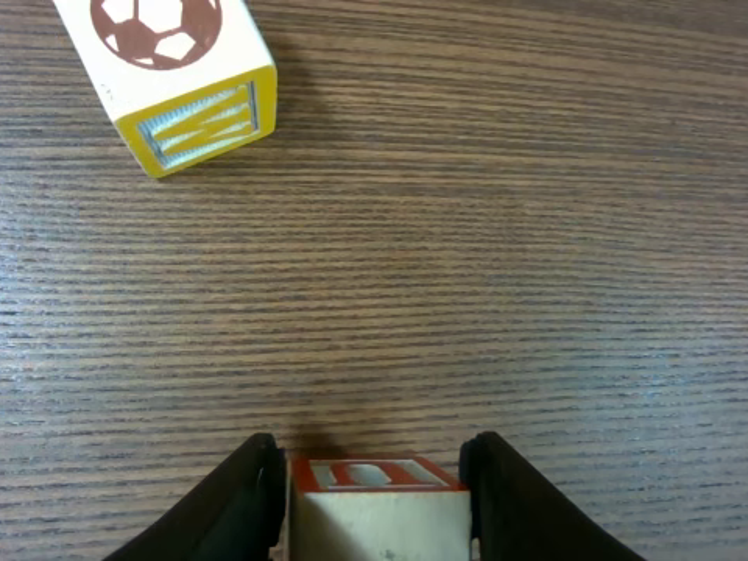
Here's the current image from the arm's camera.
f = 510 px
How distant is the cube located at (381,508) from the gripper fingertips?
Estimated at 1.7 centimeters.
